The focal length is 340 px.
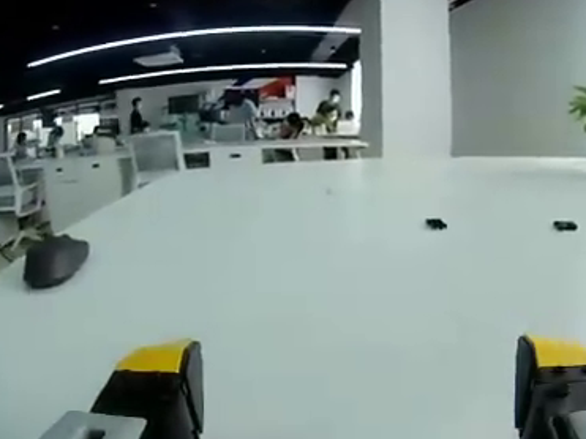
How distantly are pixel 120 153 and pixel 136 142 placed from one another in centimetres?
34.9

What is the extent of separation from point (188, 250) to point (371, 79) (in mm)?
3105

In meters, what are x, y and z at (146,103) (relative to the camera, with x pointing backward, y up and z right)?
(-4.820, 1.783, -2.440)

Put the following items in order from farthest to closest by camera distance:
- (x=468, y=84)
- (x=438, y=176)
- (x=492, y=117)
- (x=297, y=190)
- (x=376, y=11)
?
(x=468, y=84) > (x=492, y=117) > (x=376, y=11) > (x=438, y=176) > (x=297, y=190)

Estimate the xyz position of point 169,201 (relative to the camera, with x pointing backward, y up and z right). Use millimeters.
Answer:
(-578, 29, -224)

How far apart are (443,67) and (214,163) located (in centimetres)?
230.3

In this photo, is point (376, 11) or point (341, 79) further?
point (341, 79)

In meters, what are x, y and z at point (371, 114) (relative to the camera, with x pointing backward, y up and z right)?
(-3.116, 1.033, 0.764)

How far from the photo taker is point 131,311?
0.707 feet

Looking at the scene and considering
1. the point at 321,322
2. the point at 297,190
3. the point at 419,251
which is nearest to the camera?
the point at 321,322

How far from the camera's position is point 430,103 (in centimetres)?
286.3

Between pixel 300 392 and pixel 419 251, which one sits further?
pixel 419 251

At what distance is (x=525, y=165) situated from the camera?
863mm

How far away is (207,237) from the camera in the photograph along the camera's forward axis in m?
0.374

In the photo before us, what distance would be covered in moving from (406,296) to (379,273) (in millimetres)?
40

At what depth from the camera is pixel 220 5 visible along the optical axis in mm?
3674

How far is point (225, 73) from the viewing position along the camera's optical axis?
493.1 centimetres

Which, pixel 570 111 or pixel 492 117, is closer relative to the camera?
pixel 570 111

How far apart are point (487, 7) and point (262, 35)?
3.316 meters

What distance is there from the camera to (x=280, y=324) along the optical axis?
0.661 ft

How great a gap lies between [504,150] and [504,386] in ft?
11.189

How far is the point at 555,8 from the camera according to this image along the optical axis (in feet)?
5.695

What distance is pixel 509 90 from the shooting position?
8.442 ft
